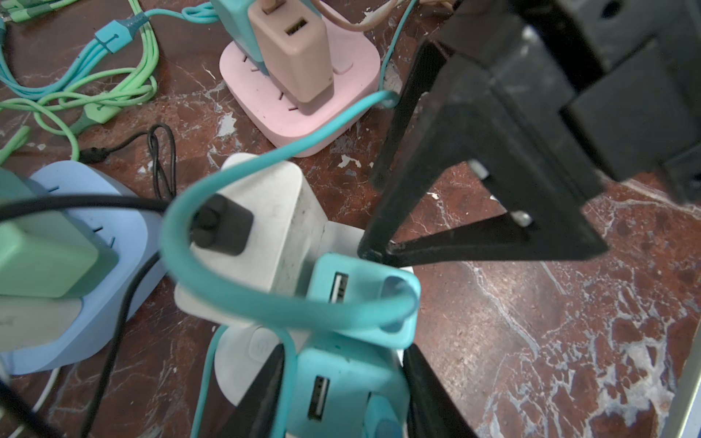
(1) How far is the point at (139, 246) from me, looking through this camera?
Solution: 14.3 cm
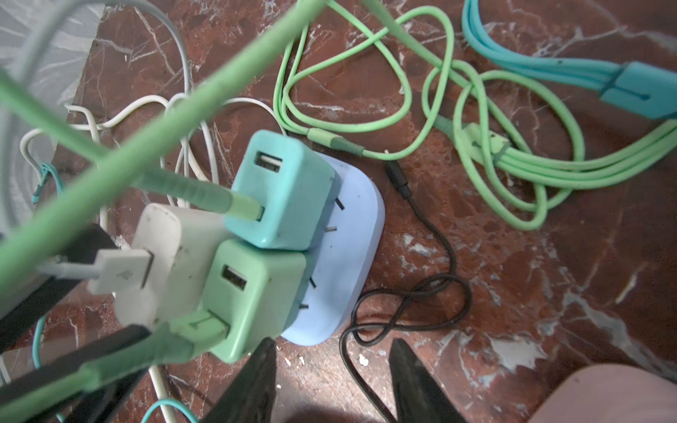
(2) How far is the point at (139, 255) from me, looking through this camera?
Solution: 8.6 cm
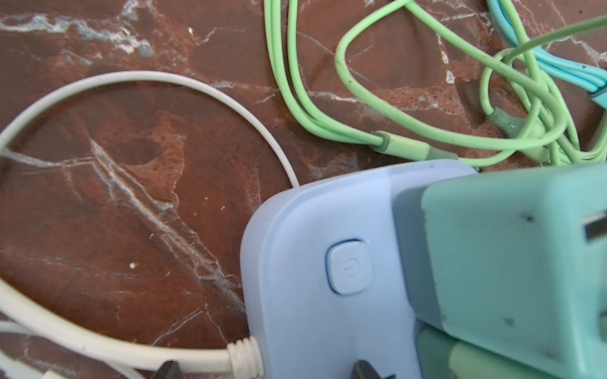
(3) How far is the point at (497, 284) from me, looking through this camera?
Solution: 7.7 cm
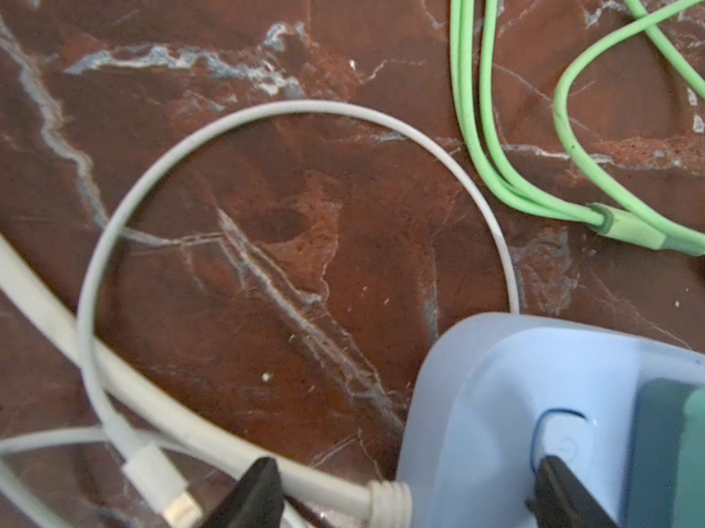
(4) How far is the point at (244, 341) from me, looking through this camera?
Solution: 11.8 cm
